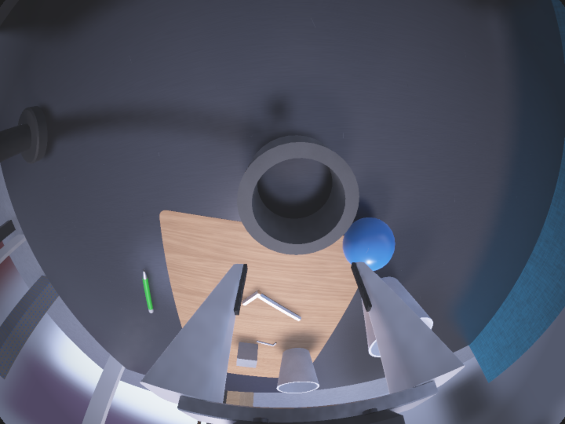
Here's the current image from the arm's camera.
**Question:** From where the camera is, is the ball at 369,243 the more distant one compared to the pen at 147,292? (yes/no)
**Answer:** no

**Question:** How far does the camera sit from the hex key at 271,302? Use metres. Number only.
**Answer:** 0.282

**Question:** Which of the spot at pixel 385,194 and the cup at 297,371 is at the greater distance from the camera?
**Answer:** cup at 297,371

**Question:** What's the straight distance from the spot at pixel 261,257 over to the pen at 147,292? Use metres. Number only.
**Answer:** 0.200

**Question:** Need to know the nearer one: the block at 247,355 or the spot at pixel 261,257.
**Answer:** spot at pixel 261,257

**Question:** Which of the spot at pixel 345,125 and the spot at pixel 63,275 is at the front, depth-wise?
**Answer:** spot at pixel 345,125

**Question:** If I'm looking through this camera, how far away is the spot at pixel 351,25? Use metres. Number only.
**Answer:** 0.144

